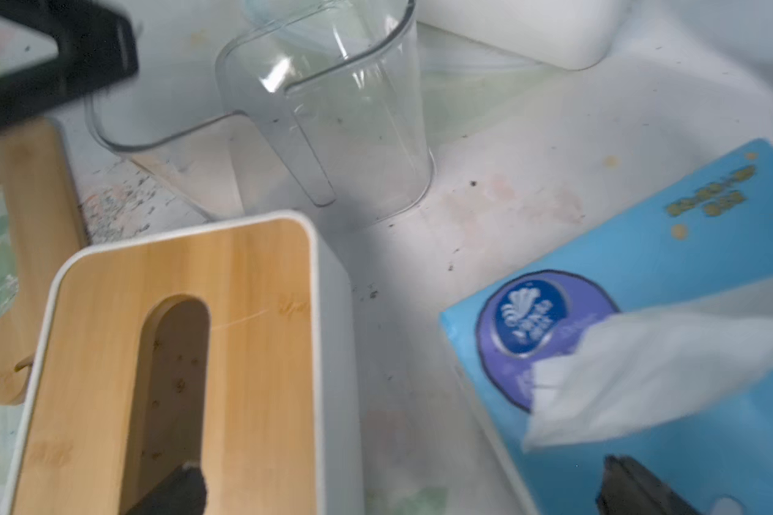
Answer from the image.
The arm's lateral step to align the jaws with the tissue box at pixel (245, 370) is five centimetres to the left.
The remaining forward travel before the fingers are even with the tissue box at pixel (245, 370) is five centimetres.
